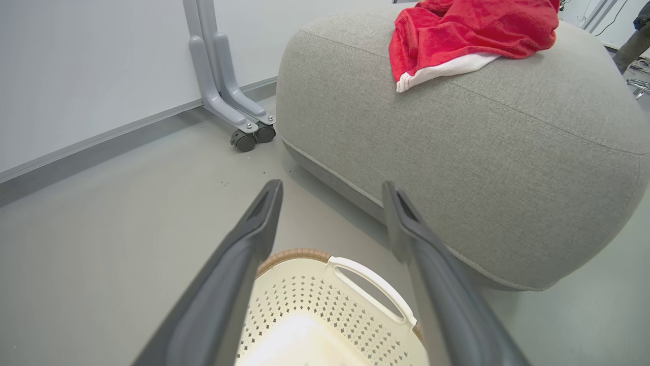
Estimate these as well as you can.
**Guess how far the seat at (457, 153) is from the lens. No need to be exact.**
30 cm

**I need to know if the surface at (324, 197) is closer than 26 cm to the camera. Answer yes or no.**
No

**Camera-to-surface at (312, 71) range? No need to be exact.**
40 cm

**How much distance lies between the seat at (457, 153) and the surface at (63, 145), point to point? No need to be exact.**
72 cm

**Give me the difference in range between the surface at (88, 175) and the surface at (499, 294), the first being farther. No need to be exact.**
9 cm

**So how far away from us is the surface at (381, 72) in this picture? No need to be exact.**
34 cm

